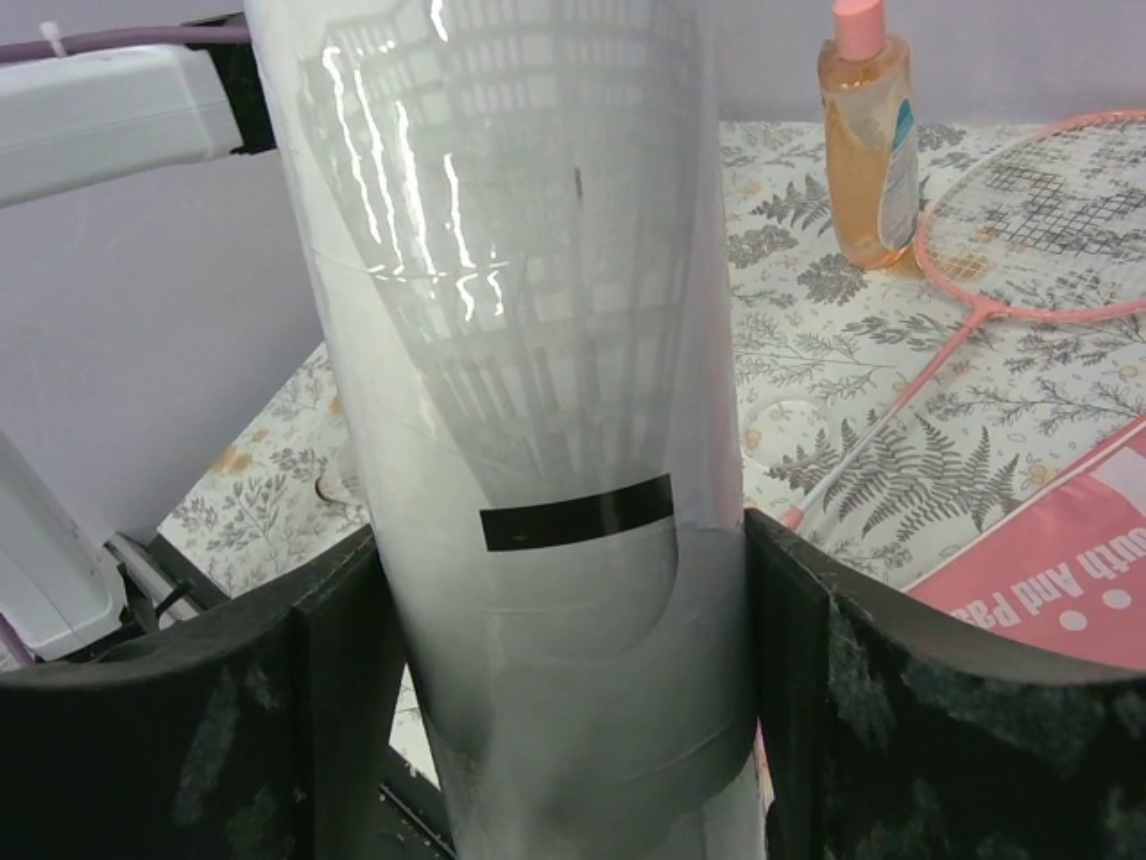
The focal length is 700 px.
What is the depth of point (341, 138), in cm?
8.3
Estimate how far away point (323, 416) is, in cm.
75.7
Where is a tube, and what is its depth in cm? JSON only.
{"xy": [504, 165], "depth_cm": 8.1}
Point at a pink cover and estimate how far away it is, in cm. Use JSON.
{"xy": [1051, 581], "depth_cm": 37.6}
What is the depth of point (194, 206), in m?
0.738
